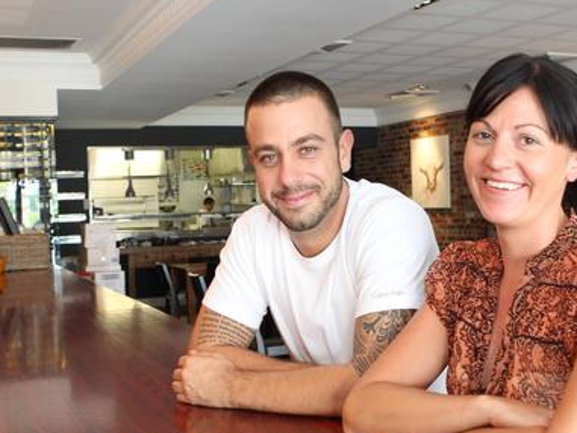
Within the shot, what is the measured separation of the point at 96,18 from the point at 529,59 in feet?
17.9

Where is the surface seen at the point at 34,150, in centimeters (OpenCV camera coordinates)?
(-258, -67, 838)

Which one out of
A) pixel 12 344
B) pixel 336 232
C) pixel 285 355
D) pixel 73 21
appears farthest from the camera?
pixel 73 21

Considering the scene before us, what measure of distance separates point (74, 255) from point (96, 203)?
2251mm

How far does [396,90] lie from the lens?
418 inches

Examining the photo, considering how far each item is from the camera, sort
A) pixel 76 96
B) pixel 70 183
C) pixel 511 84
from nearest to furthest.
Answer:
pixel 511 84
pixel 76 96
pixel 70 183

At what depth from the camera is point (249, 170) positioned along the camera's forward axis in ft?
45.8

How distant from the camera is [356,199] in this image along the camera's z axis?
2.04 m

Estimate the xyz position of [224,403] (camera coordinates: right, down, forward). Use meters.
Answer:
(-0.12, 0.37, 1.60)

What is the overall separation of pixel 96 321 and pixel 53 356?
642 mm

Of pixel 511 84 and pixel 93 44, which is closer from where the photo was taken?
pixel 511 84

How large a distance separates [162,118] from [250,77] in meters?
4.46

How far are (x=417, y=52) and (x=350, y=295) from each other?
6.20 meters

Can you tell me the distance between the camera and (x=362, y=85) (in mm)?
10121

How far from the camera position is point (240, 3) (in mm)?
4739

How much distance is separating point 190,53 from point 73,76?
2.20 meters

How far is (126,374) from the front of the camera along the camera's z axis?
1931mm

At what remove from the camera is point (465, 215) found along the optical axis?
11.4 metres

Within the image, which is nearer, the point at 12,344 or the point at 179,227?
the point at 12,344

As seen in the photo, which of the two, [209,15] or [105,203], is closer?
[209,15]

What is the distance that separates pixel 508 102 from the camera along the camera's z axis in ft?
4.69

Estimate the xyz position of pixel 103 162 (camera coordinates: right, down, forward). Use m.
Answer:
(-3.02, -0.88, 13.41)

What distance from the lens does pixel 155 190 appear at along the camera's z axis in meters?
13.7
